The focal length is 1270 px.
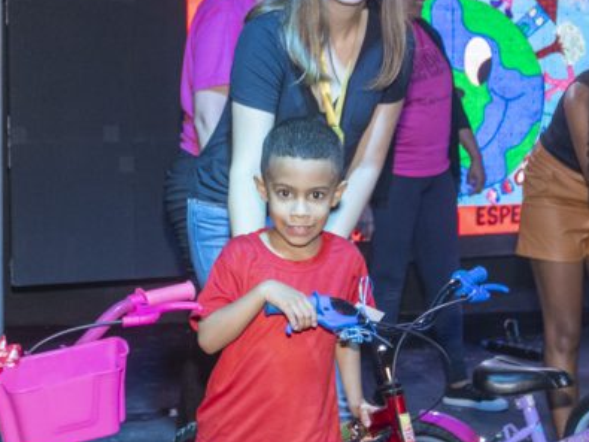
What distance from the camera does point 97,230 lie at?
6764mm

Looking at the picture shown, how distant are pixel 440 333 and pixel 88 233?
2.42 meters

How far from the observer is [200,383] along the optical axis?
12.5 feet

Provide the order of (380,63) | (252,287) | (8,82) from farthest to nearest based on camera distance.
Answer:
(8,82) > (380,63) > (252,287)

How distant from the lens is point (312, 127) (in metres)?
2.53

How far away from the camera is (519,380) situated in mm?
2996

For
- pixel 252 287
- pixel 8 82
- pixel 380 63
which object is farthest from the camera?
pixel 8 82

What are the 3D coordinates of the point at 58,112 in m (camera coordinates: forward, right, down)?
(6.65, -1.23, -0.57)

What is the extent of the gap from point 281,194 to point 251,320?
253 mm

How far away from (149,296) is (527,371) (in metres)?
1.20

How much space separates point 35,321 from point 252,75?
4269 millimetres

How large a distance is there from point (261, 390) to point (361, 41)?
36.6 inches

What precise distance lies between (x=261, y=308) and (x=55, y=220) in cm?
442

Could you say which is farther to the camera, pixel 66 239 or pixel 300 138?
pixel 66 239

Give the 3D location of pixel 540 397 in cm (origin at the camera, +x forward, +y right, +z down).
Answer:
(572, 110, 79)

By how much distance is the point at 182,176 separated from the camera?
142 inches

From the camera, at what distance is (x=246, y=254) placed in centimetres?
253

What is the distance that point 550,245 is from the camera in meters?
4.03

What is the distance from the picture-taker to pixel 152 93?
684cm

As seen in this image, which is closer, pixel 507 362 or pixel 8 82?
pixel 507 362

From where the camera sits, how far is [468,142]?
5.72 m

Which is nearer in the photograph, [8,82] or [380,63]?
[380,63]

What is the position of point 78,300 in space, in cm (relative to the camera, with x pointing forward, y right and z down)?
(693, -117, 43)
